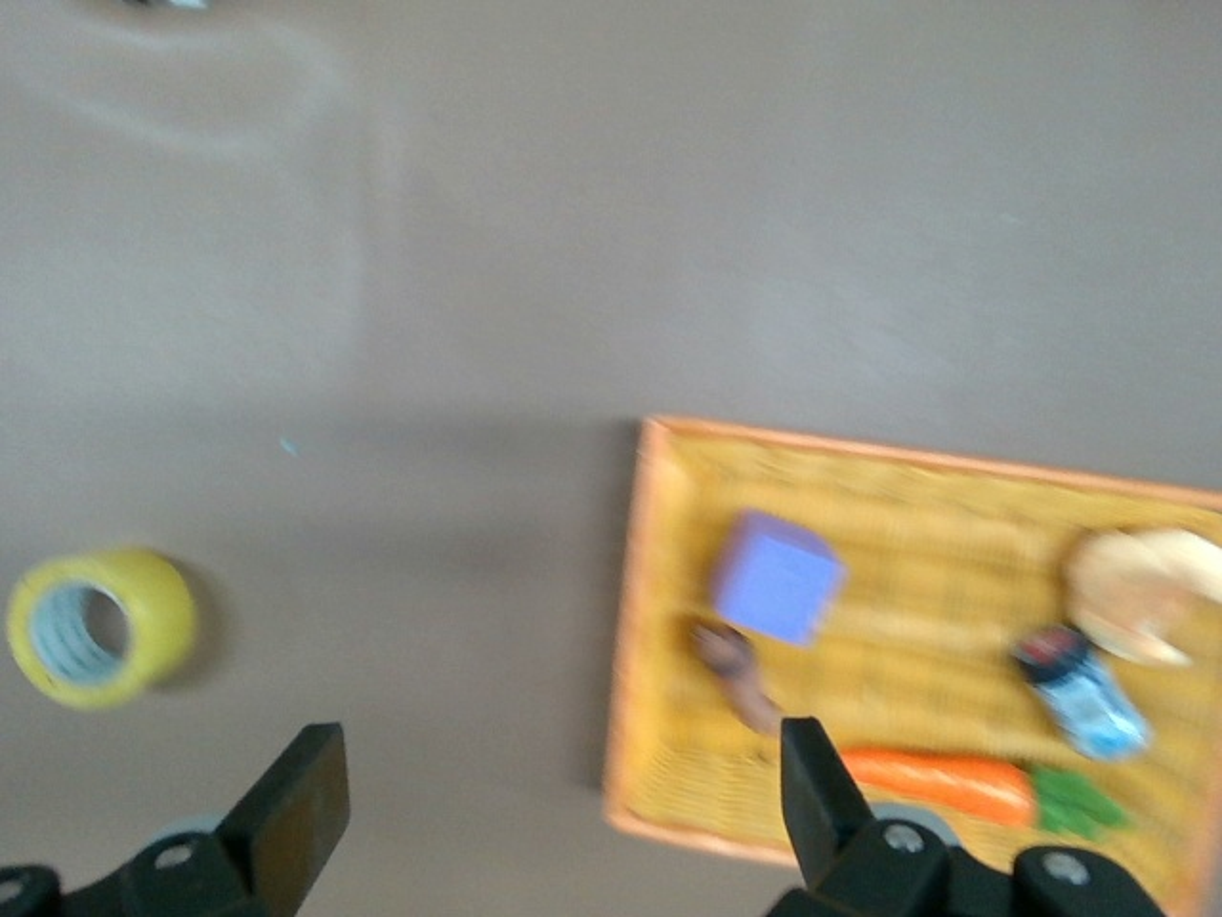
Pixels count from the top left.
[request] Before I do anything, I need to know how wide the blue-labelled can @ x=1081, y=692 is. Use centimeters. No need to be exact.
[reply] Approx. 4 centimetres.
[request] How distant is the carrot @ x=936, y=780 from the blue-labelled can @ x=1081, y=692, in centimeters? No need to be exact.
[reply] Approx. 11 centimetres.
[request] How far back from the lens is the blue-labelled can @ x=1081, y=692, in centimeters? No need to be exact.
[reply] Approx. 48 centimetres.
